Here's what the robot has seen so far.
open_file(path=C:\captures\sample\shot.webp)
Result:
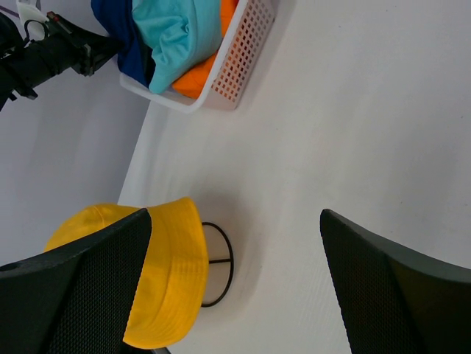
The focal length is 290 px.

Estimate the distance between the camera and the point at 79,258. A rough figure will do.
Roughly 8 cm
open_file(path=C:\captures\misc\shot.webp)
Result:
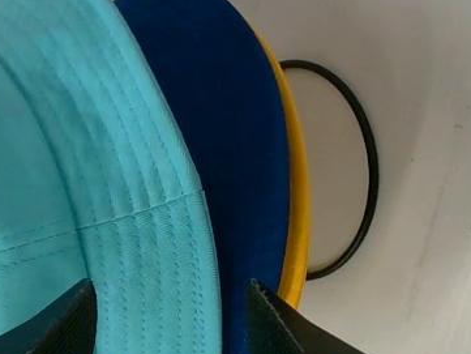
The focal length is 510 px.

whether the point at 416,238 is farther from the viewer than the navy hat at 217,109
Yes
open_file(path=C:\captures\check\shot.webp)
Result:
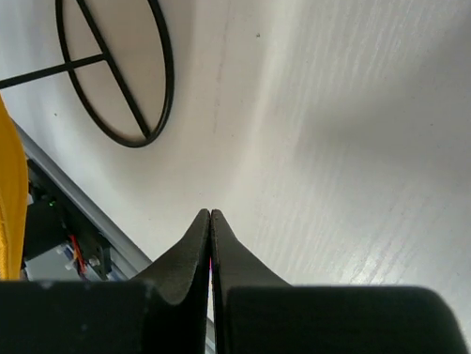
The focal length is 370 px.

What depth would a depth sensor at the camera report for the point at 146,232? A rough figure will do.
Roughly 33 cm
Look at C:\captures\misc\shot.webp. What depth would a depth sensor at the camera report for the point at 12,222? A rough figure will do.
Roughly 17 cm
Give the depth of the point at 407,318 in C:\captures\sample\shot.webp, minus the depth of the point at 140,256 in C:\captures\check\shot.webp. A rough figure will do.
-28 cm
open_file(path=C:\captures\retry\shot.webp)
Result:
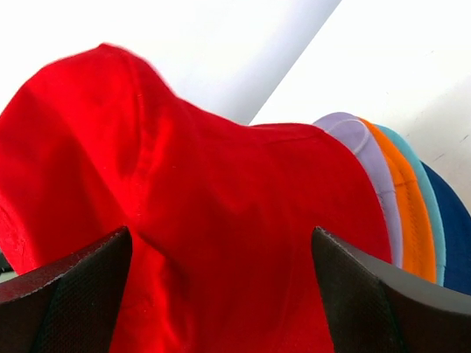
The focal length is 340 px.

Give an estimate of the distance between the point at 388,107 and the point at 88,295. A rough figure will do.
Roughly 40 cm
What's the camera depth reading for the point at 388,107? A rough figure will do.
Roughly 41 cm
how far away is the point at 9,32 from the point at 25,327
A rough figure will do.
Roughly 57 cm
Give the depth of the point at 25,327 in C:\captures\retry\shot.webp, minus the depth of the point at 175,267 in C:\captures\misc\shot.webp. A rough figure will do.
-12 cm
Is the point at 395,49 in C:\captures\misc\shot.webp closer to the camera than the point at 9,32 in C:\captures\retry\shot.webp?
Yes
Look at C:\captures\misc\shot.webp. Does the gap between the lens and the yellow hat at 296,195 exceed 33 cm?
No
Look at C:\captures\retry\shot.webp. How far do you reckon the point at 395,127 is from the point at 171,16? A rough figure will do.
Roughly 38 cm
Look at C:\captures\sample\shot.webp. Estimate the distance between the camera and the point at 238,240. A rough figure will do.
Roughly 47 cm
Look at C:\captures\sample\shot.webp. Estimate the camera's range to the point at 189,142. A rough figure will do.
Roughly 62 cm
